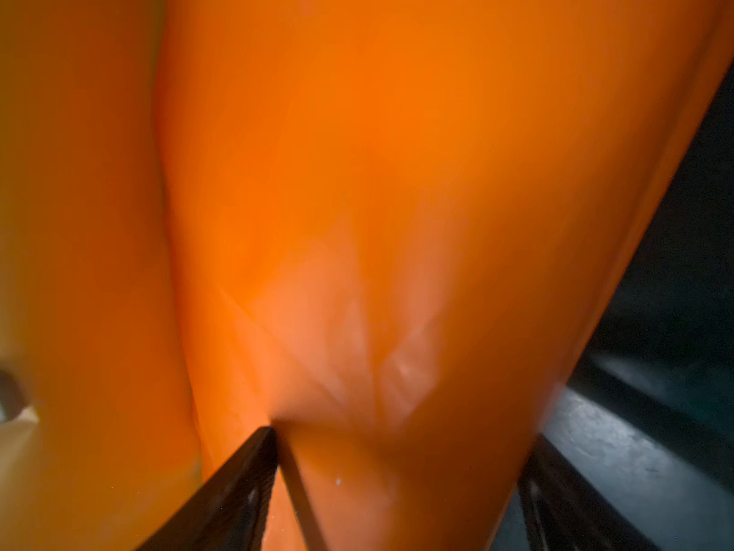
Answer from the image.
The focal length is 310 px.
Say which is nearer to the lens: the surface at column 266, row 513 or the surface at column 225, row 26.
Answer:
surface at column 225, row 26
How far away does the surface at column 206, row 484 sit from the point where this was shot? Report lengths in inches. No need to be exact. Number only.
Answer:
3
Tell me the distance between the camera and the surface at column 187, row 511. Report lengths in inches. No need to be exact. Number only.
Answer:
3
How far from the camera would you say the surface at column 273, row 238 is? Report lengths in inches. No need to be exact. Number only.
Answer:
3
Can you tell how far the surface at column 667, row 206 is from the camera? Report lengths in inches. No need to be exact. Number only.
Answer:
3
